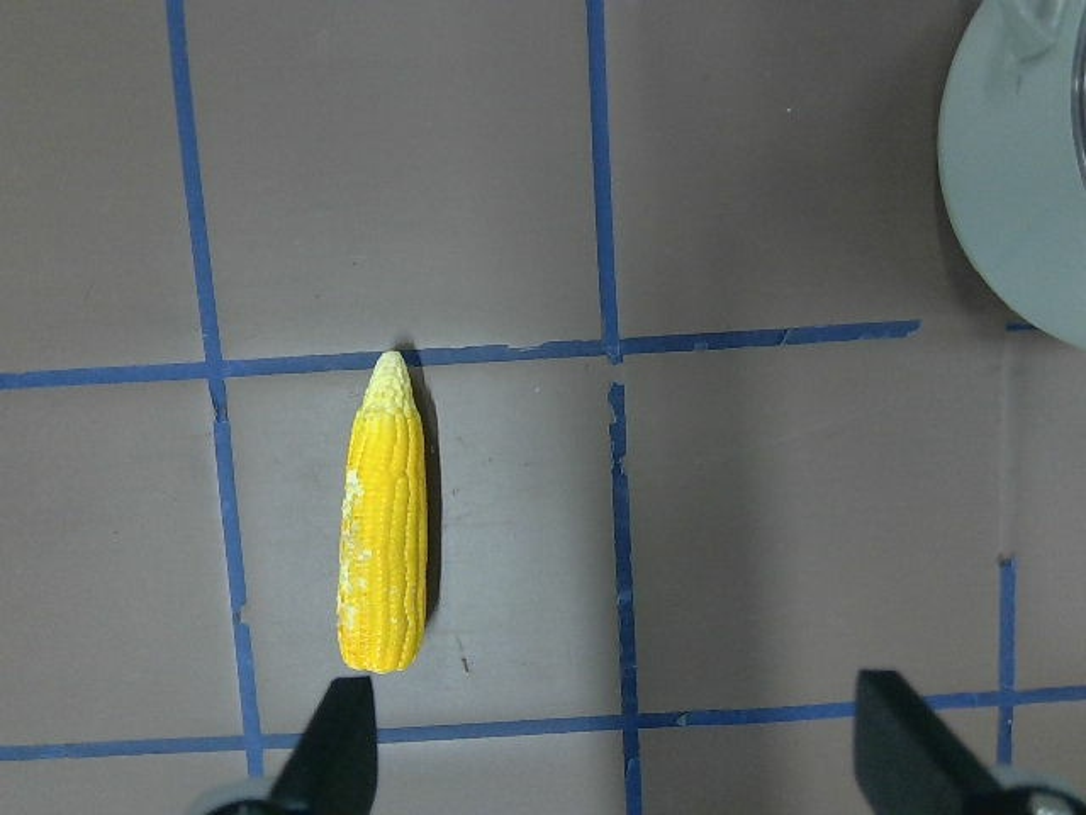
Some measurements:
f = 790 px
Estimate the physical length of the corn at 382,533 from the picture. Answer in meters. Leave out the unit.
0.183
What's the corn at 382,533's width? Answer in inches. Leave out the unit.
1.8
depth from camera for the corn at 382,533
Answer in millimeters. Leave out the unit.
442
